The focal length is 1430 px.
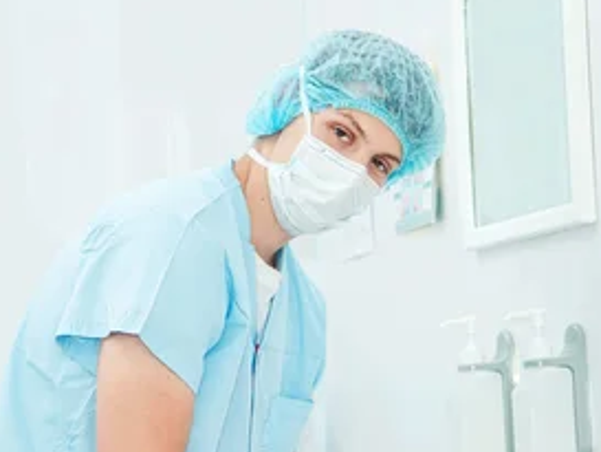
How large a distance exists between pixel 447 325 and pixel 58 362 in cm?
65

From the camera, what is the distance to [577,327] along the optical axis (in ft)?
5.51

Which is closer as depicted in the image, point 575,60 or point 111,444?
point 111,444

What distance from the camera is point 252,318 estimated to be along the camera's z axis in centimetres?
156

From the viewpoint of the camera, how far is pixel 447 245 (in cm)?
207

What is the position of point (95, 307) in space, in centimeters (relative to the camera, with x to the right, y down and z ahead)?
(-21, 8, 145)

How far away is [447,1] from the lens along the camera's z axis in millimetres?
2081

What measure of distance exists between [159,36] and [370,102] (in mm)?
1063

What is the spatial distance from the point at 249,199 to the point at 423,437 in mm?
656

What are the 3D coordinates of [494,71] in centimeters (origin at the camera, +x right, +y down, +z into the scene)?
(26, -20, 191)

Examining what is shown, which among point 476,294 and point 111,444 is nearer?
point 111,444

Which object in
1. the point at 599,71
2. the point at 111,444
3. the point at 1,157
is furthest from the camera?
the point at 1,157

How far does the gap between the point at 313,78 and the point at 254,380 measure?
35 centimetres

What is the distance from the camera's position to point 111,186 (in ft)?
8.26

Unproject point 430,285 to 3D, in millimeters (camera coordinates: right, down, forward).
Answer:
(193, 88, 2126)

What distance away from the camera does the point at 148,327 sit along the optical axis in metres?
1.39

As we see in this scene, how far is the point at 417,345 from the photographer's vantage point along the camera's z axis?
2.16 meters

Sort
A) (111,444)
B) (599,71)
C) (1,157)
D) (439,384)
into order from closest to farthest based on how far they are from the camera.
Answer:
(111,444), (599,71), (439,384), (1,157)

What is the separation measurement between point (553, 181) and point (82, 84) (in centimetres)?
106

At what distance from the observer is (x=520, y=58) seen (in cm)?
183

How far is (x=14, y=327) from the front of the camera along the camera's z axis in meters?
2.44

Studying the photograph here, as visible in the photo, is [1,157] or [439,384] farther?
[1,157]

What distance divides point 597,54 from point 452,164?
0.43 m
